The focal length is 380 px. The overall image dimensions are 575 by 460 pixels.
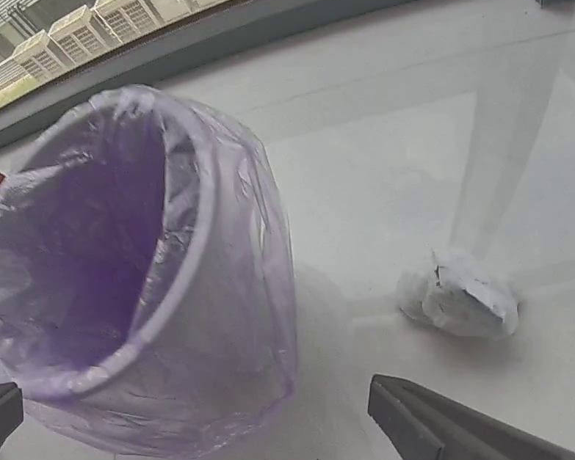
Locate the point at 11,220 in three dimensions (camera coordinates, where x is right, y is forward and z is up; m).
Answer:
(-0.228, 0.264, 0.005)

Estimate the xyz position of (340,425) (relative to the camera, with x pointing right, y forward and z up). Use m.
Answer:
(0.055, 0.349, -0.184)

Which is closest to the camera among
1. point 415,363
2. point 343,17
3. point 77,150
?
point 77,150

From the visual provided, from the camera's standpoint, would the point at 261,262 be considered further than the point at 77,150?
No

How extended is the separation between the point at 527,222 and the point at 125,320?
41.8cm

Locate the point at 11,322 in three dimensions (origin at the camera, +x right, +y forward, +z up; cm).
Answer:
(-20.5, 23.8, -7.5)

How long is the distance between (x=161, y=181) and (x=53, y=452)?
1.340 feet

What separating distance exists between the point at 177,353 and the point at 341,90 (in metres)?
0.438

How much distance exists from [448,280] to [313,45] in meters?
0.431

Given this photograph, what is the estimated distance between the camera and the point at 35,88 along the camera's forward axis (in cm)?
69.9

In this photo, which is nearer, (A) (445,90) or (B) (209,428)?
(B) (209,428)

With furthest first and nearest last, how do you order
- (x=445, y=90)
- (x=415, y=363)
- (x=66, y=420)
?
(x=445, y=90)
(x=415, y=363)
(x=66, y=420)

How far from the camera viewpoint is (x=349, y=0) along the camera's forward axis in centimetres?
53.9

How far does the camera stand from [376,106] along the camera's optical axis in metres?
0.487

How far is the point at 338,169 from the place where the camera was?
0.465m

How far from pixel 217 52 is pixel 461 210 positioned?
0.454 m

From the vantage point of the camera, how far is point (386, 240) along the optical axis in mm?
413

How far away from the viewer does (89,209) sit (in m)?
0.295

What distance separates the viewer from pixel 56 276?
0.298 m

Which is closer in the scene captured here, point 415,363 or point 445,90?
point 415,363

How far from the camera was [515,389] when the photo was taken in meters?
0.321

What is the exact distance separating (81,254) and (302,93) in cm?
37.4

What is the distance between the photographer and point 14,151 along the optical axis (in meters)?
0.721
